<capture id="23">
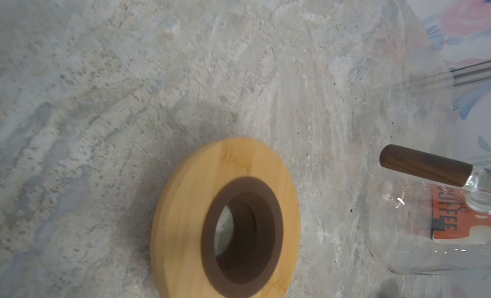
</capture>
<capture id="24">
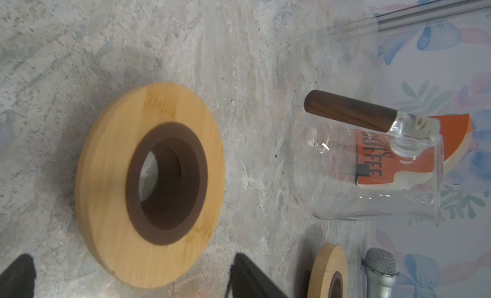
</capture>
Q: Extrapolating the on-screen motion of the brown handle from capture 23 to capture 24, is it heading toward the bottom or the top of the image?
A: The top.
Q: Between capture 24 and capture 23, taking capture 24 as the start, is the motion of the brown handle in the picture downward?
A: Yes.
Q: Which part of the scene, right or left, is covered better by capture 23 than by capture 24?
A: Left.
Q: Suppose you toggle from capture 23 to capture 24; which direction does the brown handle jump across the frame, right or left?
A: Left.
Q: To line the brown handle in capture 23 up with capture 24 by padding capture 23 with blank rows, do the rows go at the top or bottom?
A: Bottom.
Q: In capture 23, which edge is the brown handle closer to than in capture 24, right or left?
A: Right.
